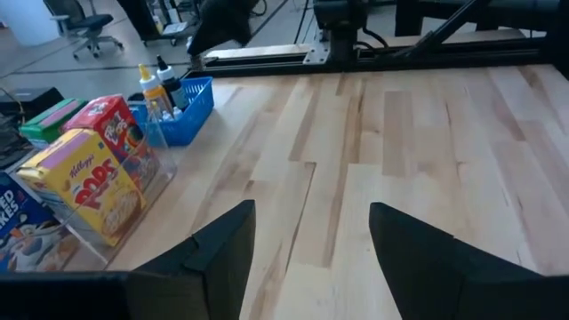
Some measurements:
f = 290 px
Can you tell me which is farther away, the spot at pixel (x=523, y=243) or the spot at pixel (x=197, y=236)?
the spot at pixel (x=523, y=243)
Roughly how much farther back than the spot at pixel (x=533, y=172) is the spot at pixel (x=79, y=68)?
approximately 330.4 centimeters
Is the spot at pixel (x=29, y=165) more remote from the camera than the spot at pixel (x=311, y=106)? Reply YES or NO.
NO
